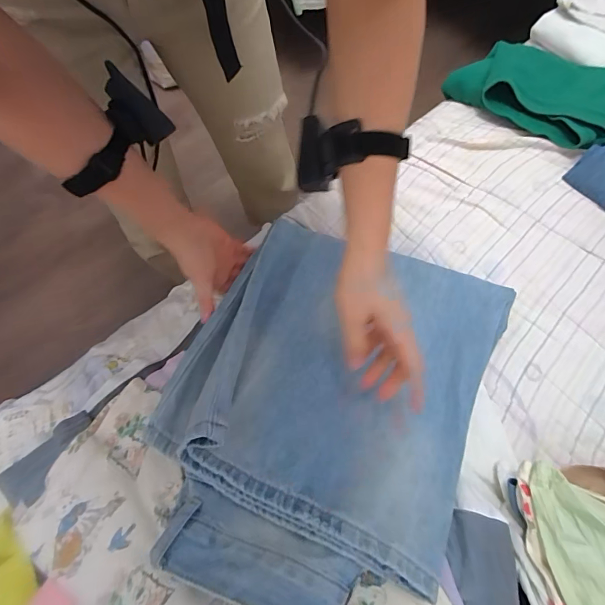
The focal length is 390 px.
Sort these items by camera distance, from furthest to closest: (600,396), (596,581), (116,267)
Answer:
(116,267), (600,396), (596,581)

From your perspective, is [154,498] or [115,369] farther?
[115,369]

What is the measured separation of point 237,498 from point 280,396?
94 mm

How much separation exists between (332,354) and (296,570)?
0.189m

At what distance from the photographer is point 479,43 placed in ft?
3.217

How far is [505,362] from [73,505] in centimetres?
48.8

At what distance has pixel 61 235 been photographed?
44.71 inches

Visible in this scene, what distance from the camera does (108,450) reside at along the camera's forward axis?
443 millimetres

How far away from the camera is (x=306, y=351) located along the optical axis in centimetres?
45.6

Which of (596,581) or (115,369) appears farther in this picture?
(115,369)

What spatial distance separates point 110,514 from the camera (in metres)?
0.415

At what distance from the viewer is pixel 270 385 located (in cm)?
43.3

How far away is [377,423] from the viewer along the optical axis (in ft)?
1.366

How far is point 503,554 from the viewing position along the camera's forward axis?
0.382 m

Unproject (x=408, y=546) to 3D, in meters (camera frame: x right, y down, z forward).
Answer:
(0.089, 0.195, 0.359)

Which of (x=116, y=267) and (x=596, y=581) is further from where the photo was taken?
(x=116, y=267)

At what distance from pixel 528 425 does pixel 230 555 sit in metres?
0.343

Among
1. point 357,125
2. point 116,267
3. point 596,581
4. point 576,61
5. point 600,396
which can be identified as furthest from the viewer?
point 116,267

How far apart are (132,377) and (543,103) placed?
74.0 cm

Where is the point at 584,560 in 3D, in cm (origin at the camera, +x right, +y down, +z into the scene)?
(23.5, 20.8, 35.7)

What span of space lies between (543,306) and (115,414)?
0.536 meters

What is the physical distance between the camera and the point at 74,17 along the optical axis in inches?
14.27

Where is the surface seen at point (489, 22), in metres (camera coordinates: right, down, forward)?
(0.507, -0.761, 0.941)
